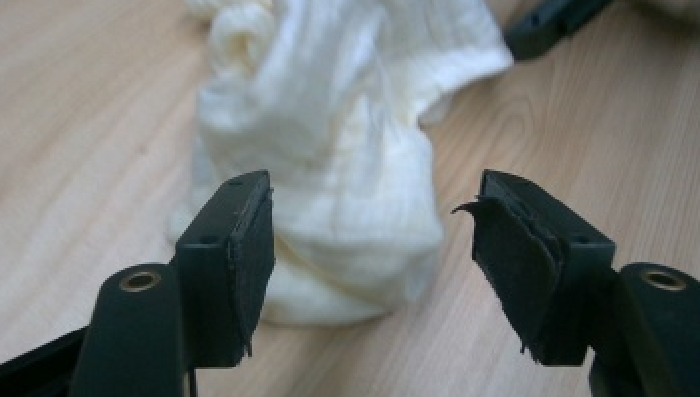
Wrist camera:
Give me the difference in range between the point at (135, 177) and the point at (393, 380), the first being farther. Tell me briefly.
Just about 2.1 cm.

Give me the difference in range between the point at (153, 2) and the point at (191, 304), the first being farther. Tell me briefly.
Just about 13.0 cm.

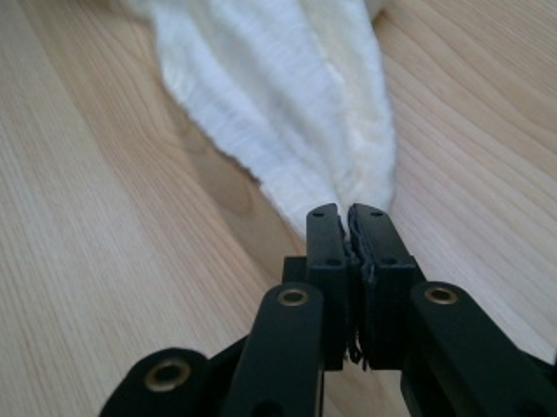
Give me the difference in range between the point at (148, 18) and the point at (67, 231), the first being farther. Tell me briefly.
Just about 5.0 cm.

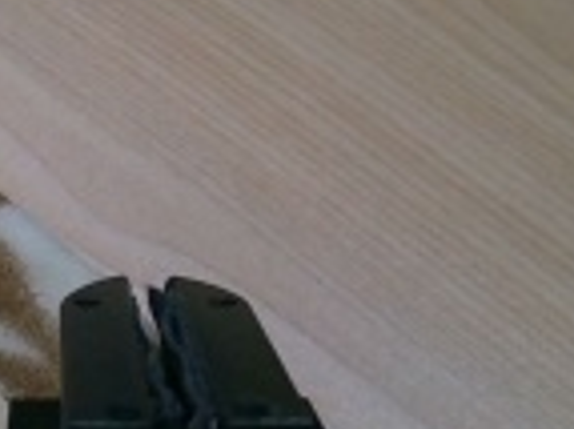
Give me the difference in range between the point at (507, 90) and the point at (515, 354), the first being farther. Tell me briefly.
Just about 3.6 cm.

